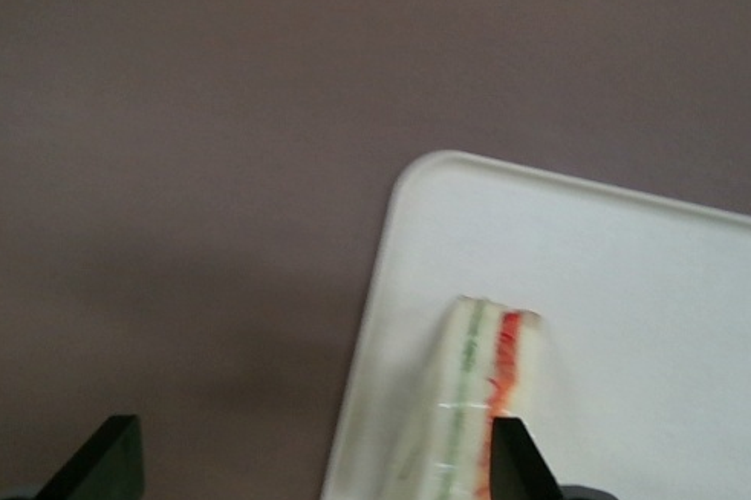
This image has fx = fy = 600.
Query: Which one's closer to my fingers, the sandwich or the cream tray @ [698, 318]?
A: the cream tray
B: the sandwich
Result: B: the sandwich
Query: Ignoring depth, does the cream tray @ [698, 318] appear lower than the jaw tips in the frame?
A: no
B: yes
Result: A: no
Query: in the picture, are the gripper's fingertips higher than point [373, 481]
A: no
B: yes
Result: B: yes
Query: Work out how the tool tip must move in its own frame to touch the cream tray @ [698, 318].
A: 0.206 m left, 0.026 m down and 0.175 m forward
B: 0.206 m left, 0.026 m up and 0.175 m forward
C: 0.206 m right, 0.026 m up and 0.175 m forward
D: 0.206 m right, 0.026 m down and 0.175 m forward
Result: D: 0.206 m right, 0.026 m down and 0.175 m forward
